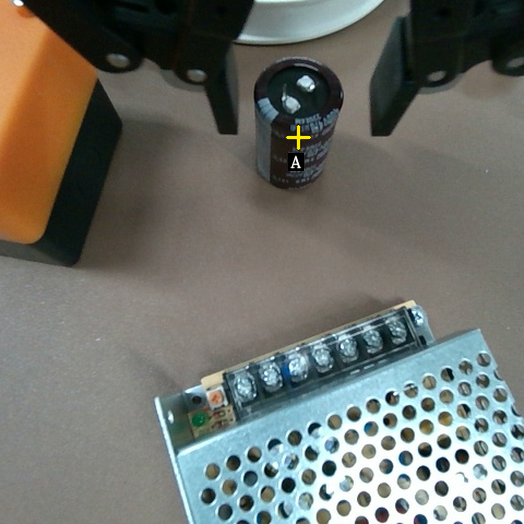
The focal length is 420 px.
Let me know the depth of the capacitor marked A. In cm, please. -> 14.2 centimeters.
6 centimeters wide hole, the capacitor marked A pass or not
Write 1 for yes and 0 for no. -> 1
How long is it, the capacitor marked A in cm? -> 5.1 centimeters.
